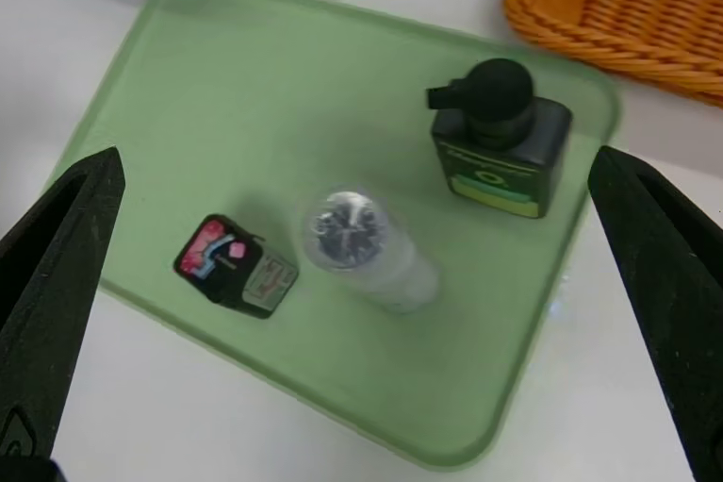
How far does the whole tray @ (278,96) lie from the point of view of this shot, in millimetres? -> Roughly 465 mm.
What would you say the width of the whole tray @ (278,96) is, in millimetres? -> Roughly 270 mm.
